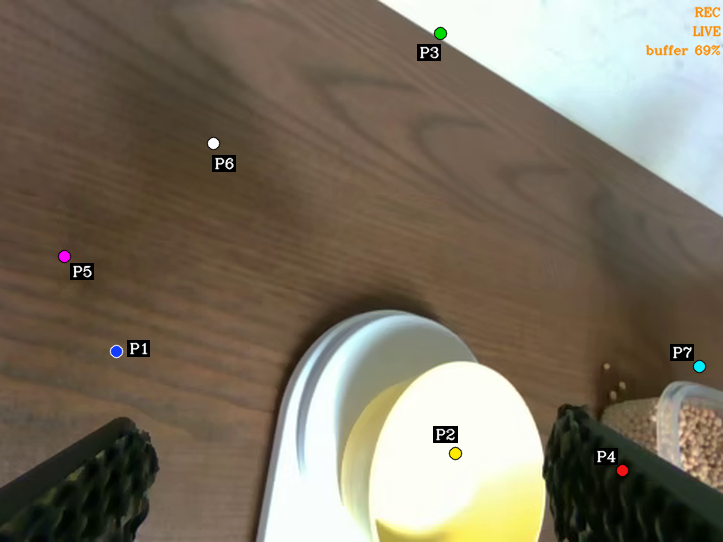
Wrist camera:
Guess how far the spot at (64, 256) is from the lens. approx. 23.6 centimeters
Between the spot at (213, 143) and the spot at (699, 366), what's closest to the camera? the spot at (213, 143)
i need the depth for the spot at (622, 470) approx. 7.4 centimeters
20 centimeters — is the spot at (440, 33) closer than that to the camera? no
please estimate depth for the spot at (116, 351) approx. 24.1 centimeters
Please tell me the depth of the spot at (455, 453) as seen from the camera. approx. 28.1 centimeters
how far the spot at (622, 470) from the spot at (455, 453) approx. 22.0 centimeters
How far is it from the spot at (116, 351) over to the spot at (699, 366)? approx. 63.1 centimeters
